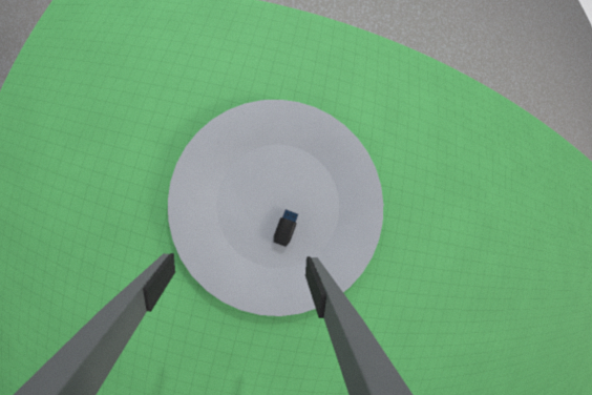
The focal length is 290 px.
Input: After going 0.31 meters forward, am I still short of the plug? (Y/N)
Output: N
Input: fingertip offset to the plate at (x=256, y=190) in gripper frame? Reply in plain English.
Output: 0.007 meters to the right, 0.012 meters up and 0.152 meters forward to reach the plate.
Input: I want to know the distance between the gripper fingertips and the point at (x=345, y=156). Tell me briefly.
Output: 0.199 meters in a straight line.
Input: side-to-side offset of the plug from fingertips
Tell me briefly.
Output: Close to 0.036 meters to the right.
